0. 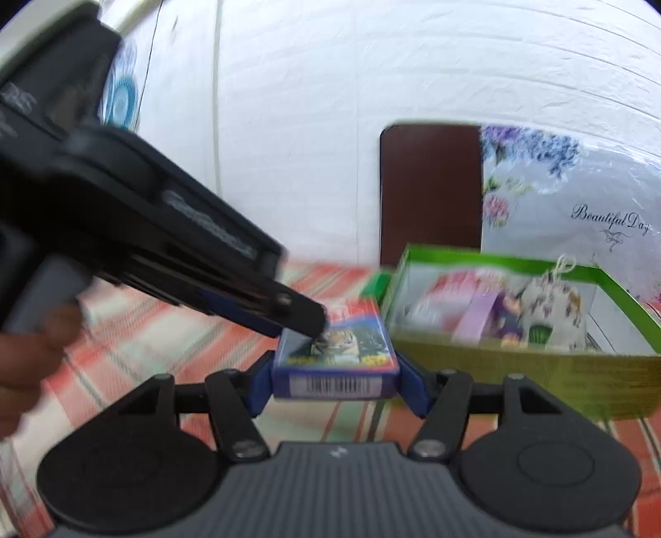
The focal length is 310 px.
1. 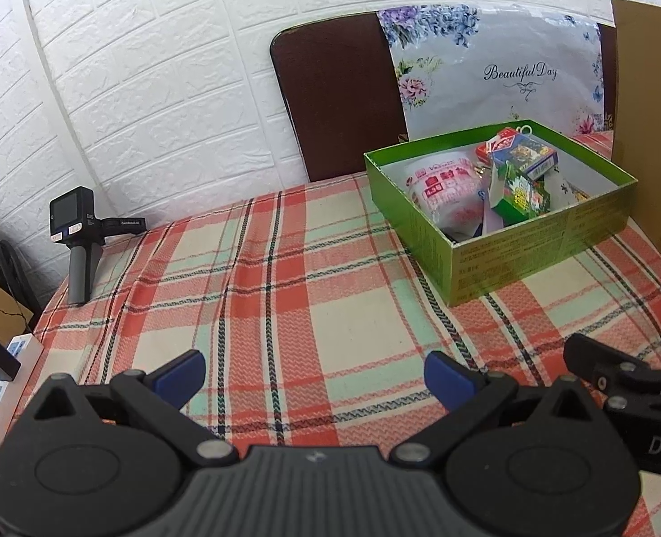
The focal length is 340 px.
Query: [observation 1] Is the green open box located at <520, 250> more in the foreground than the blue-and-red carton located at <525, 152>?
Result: yes
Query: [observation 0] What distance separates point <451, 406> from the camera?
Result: Its depth is about 73 mm.
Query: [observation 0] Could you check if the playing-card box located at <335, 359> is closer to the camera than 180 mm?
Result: yes
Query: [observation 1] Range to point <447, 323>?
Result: Maybe 262 mm.
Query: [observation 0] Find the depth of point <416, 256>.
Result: Approximately 374 mm.
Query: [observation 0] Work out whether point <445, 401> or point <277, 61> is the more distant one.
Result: Farther: point <277, 61>
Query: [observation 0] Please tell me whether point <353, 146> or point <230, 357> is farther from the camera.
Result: Looks like point <353, 146>.
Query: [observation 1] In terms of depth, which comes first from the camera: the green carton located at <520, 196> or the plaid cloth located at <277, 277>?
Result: The closer one is the green carton.
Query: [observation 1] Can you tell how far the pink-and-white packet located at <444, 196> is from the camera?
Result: The camera is 293 mm from the pink-and-white packet located at <444, 196>.
